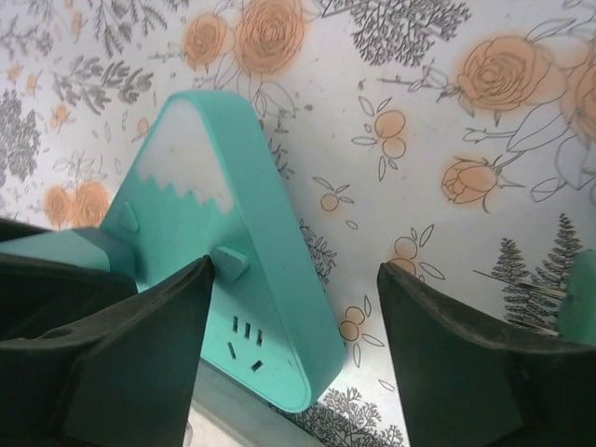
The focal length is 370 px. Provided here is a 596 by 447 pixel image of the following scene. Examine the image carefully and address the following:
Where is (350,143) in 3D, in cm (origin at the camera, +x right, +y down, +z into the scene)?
(2.2, -3.4, 16.1)

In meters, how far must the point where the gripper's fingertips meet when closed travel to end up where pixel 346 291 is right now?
0.030

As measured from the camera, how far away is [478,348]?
0.218ft

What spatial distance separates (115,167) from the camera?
238mm

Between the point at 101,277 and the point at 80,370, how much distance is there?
0.331 feet

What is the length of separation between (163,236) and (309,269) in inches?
2.62

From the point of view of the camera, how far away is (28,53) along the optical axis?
11.09 inches

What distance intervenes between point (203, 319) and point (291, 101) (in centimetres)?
10.6

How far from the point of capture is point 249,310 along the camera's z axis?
0.144 meters

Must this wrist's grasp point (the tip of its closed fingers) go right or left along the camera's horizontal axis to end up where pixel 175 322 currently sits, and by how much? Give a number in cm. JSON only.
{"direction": "left", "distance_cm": 3.4}

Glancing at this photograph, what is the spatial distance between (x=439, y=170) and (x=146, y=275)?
5.48 inches

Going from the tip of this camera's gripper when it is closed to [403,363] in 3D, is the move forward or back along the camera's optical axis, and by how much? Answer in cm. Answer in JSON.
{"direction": "back", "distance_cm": 3.4}

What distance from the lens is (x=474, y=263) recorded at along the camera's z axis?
5.49 inches

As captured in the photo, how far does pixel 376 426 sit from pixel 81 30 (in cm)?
30.2

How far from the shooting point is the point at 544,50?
126mm

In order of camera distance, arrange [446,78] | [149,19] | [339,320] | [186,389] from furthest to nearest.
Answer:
[149,19], [339,320], [446,78], [186,389]

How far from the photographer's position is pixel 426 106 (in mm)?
145

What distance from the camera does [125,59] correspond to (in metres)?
0.228

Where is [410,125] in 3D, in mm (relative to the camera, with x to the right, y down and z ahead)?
(45, -39, 148)

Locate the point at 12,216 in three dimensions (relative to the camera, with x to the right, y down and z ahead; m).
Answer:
(-0.243, -0.005, 0.307)

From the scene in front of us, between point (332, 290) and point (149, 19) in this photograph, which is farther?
point (149, 19)

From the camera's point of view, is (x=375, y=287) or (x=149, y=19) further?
(x=149, y=19)

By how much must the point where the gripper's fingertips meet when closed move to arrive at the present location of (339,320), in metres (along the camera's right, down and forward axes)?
(0.020, 0.026, 0.019)

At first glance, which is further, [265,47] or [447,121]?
[265,47]

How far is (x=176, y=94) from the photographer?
14.0 centimetres

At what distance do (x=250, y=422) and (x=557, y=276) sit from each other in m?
0.143

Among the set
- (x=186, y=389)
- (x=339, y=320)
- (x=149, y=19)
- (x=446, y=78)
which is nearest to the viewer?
(x=186, y=389)
